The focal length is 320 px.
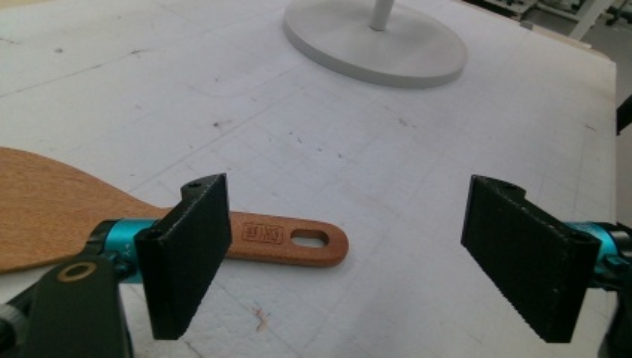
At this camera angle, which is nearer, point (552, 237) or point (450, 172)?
point (552, 237)

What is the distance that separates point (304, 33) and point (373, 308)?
26.8cm

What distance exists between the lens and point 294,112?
0.827 ft

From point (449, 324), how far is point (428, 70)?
23.8 centimetres

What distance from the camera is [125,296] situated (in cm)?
13.0

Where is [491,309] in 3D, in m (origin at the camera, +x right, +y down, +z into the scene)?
(0.090, 0.067, 0.166)

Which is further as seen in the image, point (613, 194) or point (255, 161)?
point (613, 194)

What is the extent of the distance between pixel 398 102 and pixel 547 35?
14.47 inches

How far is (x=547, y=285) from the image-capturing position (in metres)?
0.071

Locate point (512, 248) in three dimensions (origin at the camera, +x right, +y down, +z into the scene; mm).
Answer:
(50, 18, 83)

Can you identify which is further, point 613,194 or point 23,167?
point 613,194

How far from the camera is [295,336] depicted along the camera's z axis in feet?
0.467

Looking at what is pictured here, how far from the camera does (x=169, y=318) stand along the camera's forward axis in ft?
0.224

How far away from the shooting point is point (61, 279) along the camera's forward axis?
2.27 inches

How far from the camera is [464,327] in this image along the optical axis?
0.157m

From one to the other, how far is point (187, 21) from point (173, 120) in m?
0.160

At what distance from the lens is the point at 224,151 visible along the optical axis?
21.2cm
